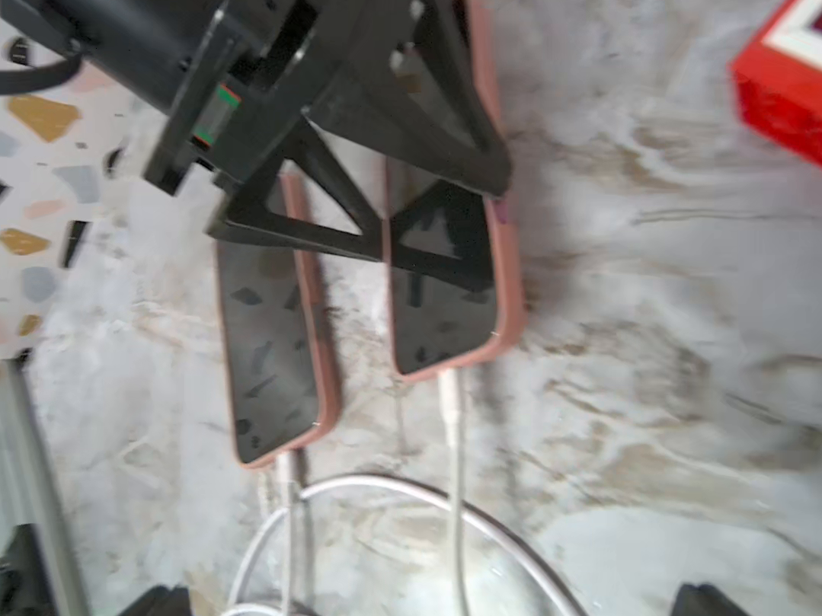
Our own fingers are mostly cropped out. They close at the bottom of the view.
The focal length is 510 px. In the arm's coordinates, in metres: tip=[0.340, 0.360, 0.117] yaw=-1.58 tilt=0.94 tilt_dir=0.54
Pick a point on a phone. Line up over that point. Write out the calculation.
Phone: at (446, 309)
Going straight down, the gripper lands at: (607, 559)
Offset right in the image ~ -0.050 m
Offset up in the image ~ 0.085 m
Image right, in the arm's axes = (cos(yaw), sin(yaw)) = (cos(-1.58), sin(-1.58)) = (-0.009, -1.000)
Image up, in the arm's axes = (-sin(yaw), cos(yaw)) = (1.000, -0.009)
Move = offset right * image right + offset up * image up = -0.050 * (-0.009, -1.000) + 0.085 * (1.000, -0.009) = (0.085, 0.049) m
Target = tip + move = (0.340, 0.360) + (0.085, 0.049) = (0.425, 0.409) m
Length of the move = sqrt(0.085**2 + 0.049**2) = 0.098 m
Lined up to begin with (within 0.02 m)? 0.098 >= 0.02, so no
